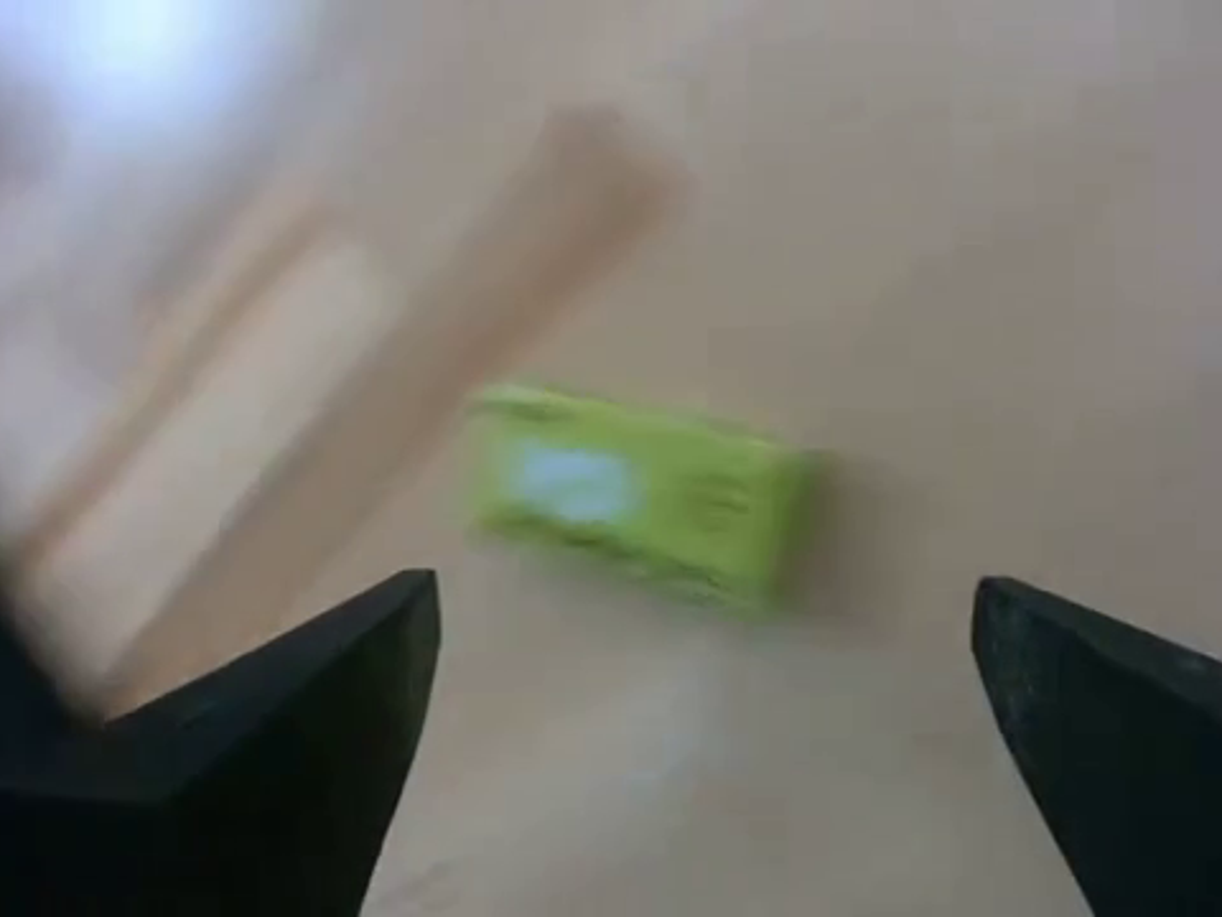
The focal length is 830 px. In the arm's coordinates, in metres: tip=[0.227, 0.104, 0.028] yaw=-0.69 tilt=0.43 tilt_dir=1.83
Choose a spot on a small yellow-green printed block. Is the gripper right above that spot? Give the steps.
Small yellow-green printed block: pixel (658, 487)
Going straight down, the gripper lands at: (758, 562)
Gap right in the image ≈ -0.017 m
Gap up in the image ≈ 0.012 m
Image right, in the arm's axes = (cos(yaw), sin(yaw)) = (cos(-0.69), sin(-0.69)) = (0.771, -0.637)
Image up, in the arm's axes = (-sin(yaw), cos(yaw)) = (0.637, 0.771)
Move = gap right × image right + gap up × image up = -0.017 × (0.771, -0.637) + 0.012 × (0.637, 0.771) = (-0.005, 0.020) m
New position = tip + move = (0.227, 0.104) + (-0.005, 0.020) = (0.222, 0.124) m
Length of the move = √((-0.005)² + 0.020²) = 0.021 m
Lined up (within 0.02 m)? 0.021 ≥ 0.02, so no
